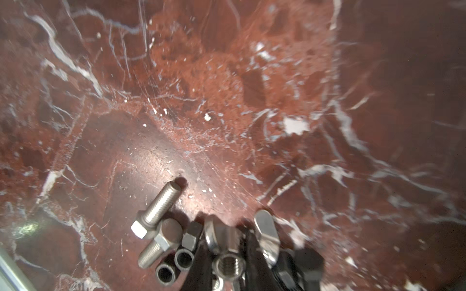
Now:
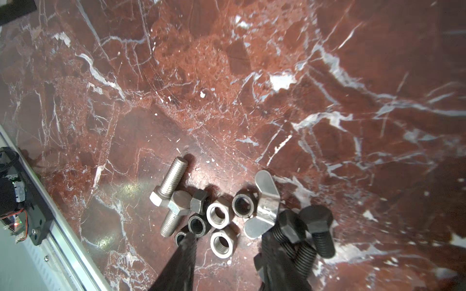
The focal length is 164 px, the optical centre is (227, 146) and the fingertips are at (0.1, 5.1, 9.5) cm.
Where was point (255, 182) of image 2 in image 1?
[255, 220]
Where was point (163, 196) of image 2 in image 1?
[148, 225]
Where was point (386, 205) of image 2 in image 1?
[365, 254]
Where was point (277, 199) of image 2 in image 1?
[276, 243]
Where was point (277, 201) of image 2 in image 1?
[277, 244]
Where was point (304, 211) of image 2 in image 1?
[299, 256]
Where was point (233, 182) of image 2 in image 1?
[229, 216]
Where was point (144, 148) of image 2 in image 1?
[124, 161]
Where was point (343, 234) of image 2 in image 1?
[327, 275]
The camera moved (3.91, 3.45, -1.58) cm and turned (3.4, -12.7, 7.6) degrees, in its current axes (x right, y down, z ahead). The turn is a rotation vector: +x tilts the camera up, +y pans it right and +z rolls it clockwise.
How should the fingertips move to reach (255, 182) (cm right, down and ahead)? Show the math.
Match in image 1: (255, 220)
Lens distortion: small
Without the rotation = (255, 220) rotated by (-3.4, 12.7, -7.6) degrees = (308, 231)
Disparity in x = 308 - 255 = 53 px
Pixels from centre = 308 - 227 = 81 px
Depth = (focal length · move right - pixels from centre · move ahead) / disparity = (164 · 3.91 - 81 · (-1.58)) / 53 = (641.24 - (-127.98)) / 53 = 769.22 / 53 = 14.5 cm
Right of the camera ≈ 2.5 cm
Down from the camera ≈ 3.0 cm
Offset = (right, down, depth) - fingertips = (2.5, 3.0, 14.5) - (0.1, 5.1, 9.5) = (2.4, -2.1, 5.0) cm
If I closed now, would that point be between the fingertips? no
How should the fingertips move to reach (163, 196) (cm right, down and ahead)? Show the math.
Match in image 1: (148, 225)
Lens distortion: small
Without the rotation = (148, 225) rotated by (-3.4, 12.7, -7.6) degrees = (198, 238)
Disparity in y = 238 - 196 = 42 px
Pixels from centre = 238 - 146 = 92 px
Depth = (focal length · move down - pixels from centre · move ahead) / disparity = (164 · 3.45 - 92 · (-1.58)) / 42 = (565.8 - (-145.36)) / 42 = 711.16 / 42 = 16.9 cm
Right of the camera ≈ -6.6 cm
Down from the camera ≈ 4.8 cm
Offset = (right, down, depth) - fingertips = (-6.6, 4.8, 16.9) - (0.1, 5.1, 9.5) = (-6.7, -0.3, 7.4) cm
If I closed now, would that point be between the fingertips? no
